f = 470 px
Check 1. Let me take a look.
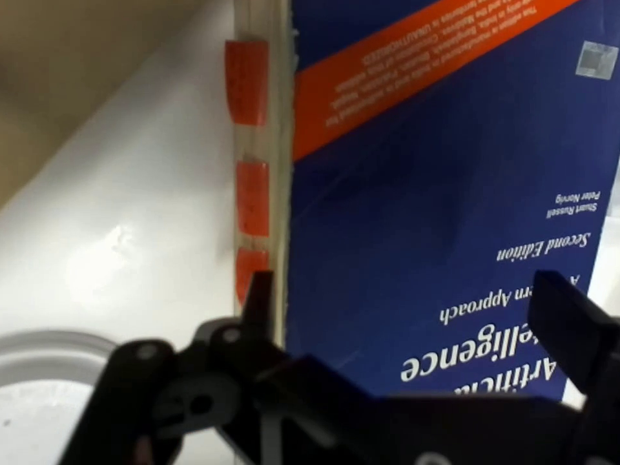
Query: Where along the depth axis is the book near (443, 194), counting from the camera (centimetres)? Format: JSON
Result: {"value_cm": 18.3}
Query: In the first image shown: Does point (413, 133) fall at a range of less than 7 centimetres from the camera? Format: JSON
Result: {"value": false}
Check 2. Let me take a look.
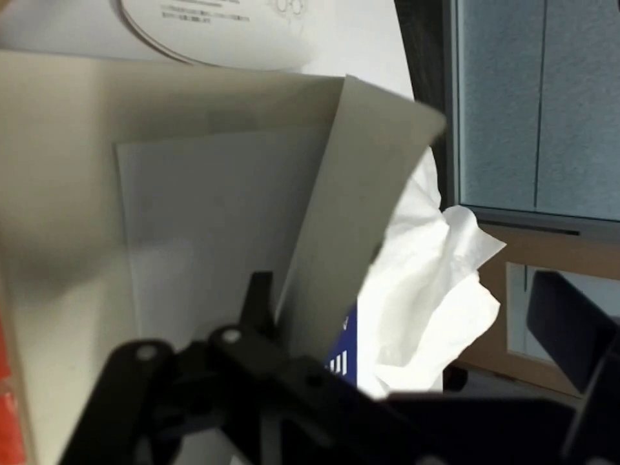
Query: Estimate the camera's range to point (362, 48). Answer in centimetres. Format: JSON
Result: {"value_cm": 32.5}
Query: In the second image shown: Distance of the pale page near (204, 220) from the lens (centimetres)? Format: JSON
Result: {"value_cm": 18.4}
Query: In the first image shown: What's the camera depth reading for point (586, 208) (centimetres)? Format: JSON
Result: {"value_cm": 22.8}
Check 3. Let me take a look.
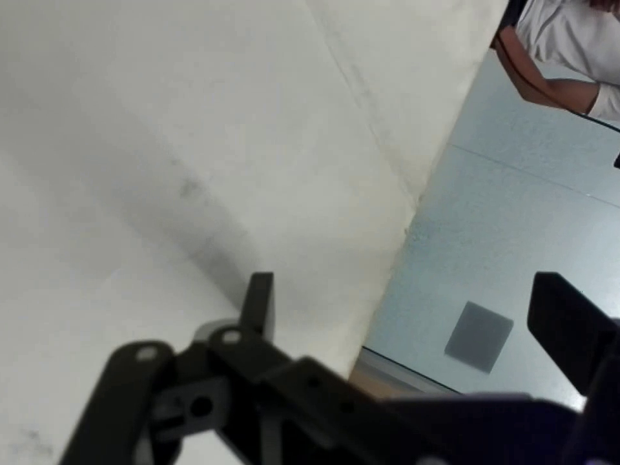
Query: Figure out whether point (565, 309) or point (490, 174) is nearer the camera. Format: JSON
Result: {"value": "point (565, 309)"}
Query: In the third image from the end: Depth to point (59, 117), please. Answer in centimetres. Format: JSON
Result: {"value_cm": 10.2}
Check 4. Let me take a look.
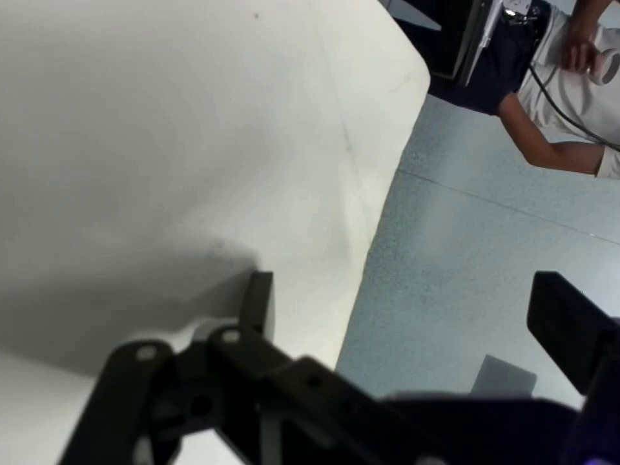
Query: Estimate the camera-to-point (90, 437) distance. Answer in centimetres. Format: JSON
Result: {"value_cm": 8.3}
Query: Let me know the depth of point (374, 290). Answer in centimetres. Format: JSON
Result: {"value_cm": 194.3}
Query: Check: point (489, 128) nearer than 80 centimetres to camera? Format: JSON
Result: {"value": false}
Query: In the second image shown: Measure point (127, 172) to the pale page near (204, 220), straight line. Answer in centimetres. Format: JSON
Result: {"value_cm": 3.7}
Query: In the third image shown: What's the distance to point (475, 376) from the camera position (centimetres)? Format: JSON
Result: {"value_cm": 190.9}
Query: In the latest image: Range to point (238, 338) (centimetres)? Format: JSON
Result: {"value_cm": 11.4}
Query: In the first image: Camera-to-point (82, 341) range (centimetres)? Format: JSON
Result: {"value_cm": 17.2}
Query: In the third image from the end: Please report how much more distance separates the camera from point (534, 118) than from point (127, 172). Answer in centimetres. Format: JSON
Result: {"value_cm": 191.4}
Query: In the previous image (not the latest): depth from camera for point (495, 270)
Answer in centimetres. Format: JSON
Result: {"value_cm": 182.0}
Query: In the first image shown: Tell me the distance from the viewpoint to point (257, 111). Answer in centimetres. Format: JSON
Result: {"value_cm": 15.0}
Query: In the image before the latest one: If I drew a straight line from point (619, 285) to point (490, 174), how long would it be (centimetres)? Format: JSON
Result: {"value_cm": 60.0}
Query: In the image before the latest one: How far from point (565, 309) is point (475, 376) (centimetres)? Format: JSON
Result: {"value_cm": 194.7}
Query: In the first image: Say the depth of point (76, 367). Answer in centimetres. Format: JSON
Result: {"value_cm": 16.7}
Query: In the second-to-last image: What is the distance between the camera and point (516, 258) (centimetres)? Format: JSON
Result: {"value_cm": 178.9}
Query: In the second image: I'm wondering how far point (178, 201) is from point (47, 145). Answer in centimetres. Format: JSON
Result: {"value_cm": 4.8}
